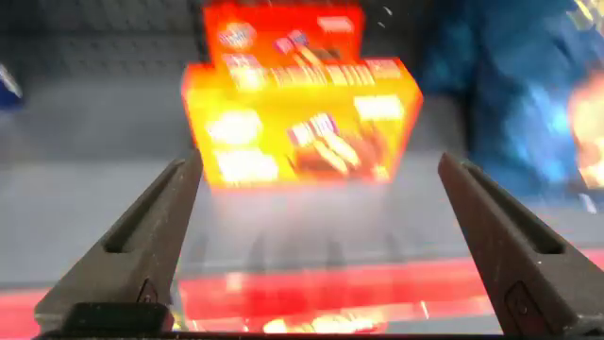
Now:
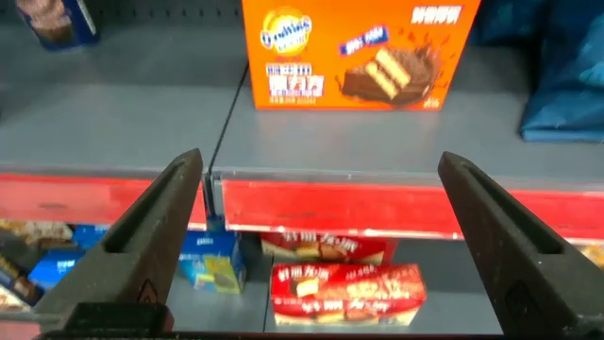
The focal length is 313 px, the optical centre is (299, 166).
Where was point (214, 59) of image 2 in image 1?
[159, 122]
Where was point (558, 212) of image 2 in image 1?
hidden
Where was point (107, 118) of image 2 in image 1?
[40, 212]
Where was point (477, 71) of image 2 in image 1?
[420, 127]
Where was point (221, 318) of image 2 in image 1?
out of view
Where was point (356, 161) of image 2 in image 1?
[309, 247]
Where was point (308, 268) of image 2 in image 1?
hidden
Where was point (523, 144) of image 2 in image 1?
hidden
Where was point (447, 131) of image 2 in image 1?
[394, 204]
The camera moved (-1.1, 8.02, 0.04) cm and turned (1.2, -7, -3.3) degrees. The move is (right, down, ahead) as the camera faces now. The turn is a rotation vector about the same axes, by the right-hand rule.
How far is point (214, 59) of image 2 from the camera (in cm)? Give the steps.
Same point in image 1: (159, 122)
Lens distortion: small
With the camera's turn undone = (159, 122) rotated by (-1.2, 7, 3.3) degrees = (205, 124)
Disparity in y = 124 - 59 = 65 px
Pixels from centre = 124 - 166 = -42 px
Depth = (focal length × move down - pixels from centre × move ahead) / disparity = (313 × 8.02 - (-42) × 0.04) / 65 = (2510.26 - (-1.68)) / 65 = 2511.94 / 65 = 38.6 cm
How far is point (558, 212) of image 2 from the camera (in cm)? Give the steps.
Same point in image 1: hidden, so can't triangulate
Estimated depth ≈ 23.9 cm
